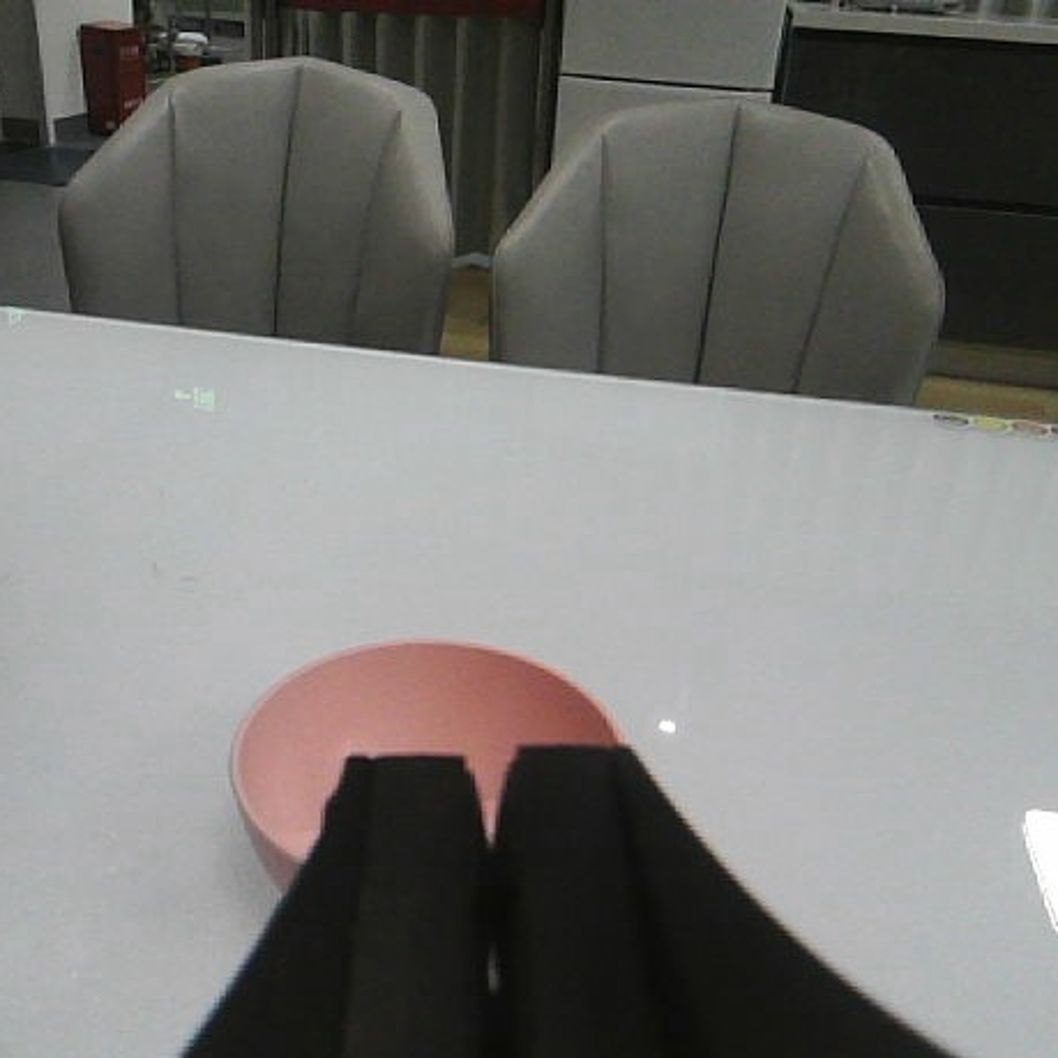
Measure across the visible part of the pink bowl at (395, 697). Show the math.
Real span ≈ 13.3 cm
Edges: (236, 789), (588, 695)
Span in pixels = sqrt((588 - 236)^2 + (789 - 695)^2) = 364 px
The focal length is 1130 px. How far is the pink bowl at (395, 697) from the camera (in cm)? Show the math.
Distance = focal length * real span / span in pixels = 1130 * 13.3 / 364 = 41.3 cm
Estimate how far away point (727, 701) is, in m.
0.53
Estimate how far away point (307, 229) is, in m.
1.42
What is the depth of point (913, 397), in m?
1.20
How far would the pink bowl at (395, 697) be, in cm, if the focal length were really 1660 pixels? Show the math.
Distance = focal length * real span / span in pixels = 1660 * 13.3 / 364 = 60.7 cm
